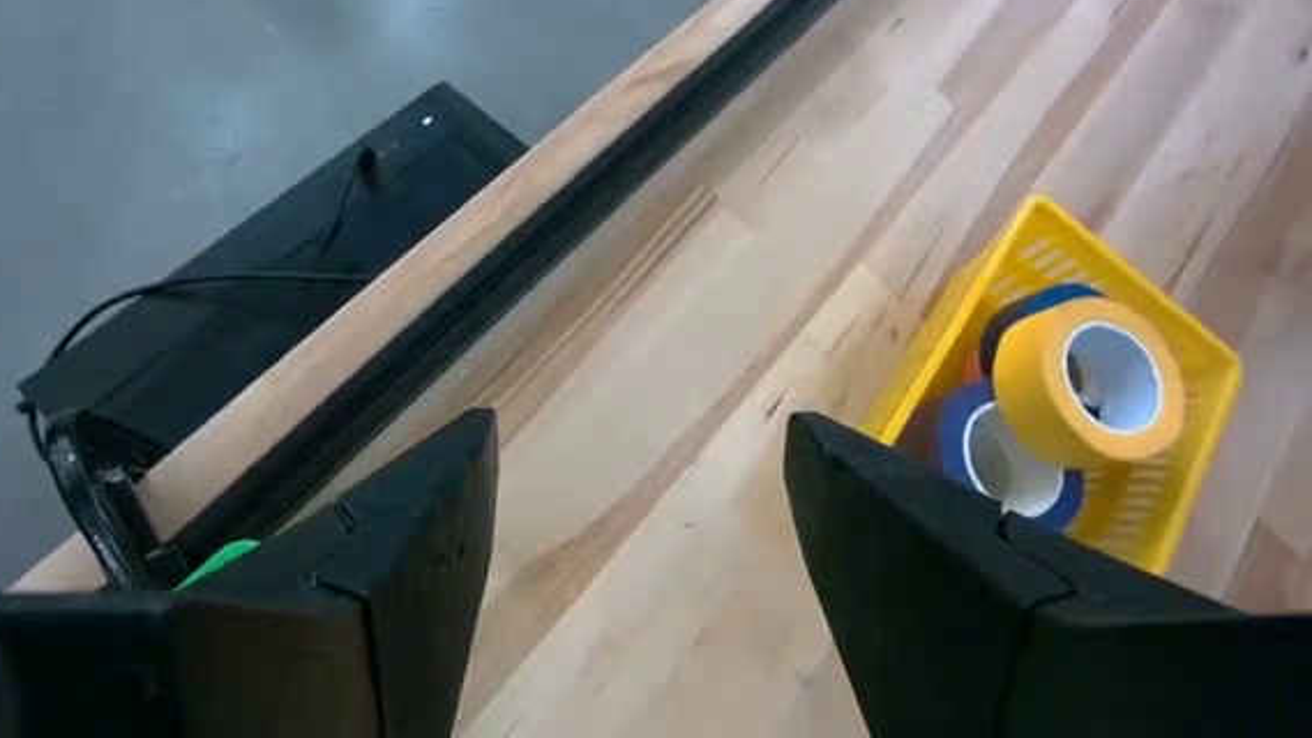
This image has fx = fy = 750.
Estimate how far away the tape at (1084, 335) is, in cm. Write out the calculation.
Real span ≈ 5.7 cm
Edge pixels: (1062, 306), (1113, 461)
Span in pixels = √((1113 − 1062)² + (461 − 306)²) = 163 px
Distance from the camera = focal length × real span / span in pixels = 750 × 5.7 / 163 = 26.2 cm
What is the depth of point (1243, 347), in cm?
38.5
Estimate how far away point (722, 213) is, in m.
0.340
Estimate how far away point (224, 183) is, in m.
1.179
